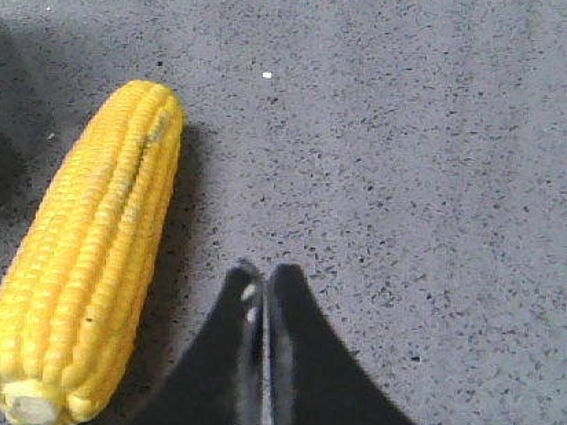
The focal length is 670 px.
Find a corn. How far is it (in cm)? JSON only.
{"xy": [58, 330], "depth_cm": 20.5}
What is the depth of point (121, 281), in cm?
22.8
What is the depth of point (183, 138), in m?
0.338
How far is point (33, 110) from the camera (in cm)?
37.3
